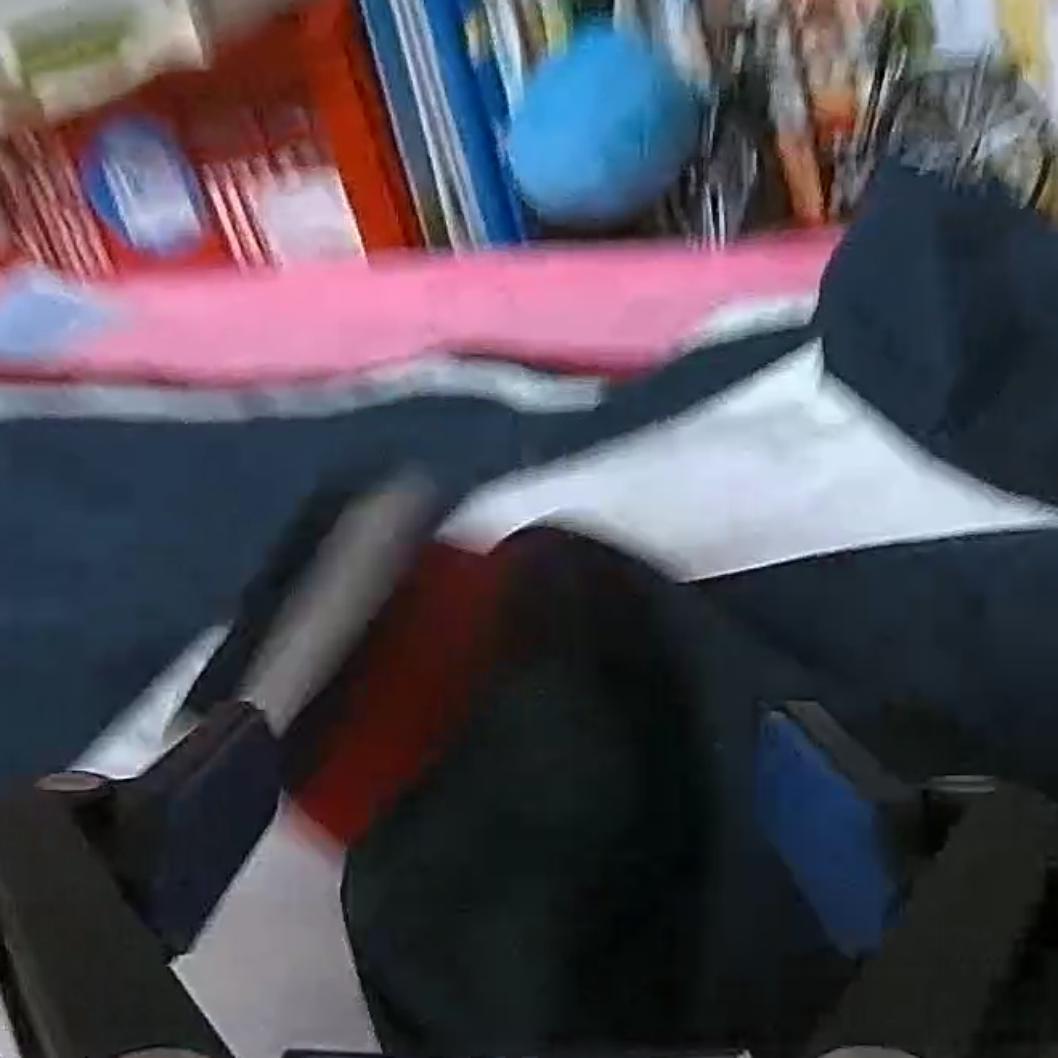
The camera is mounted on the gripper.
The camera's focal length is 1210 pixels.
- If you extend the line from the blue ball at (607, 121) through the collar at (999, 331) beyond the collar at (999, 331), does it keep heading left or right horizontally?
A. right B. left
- A
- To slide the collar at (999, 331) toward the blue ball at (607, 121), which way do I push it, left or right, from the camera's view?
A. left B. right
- A
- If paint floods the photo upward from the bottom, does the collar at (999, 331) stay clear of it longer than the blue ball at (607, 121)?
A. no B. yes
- A
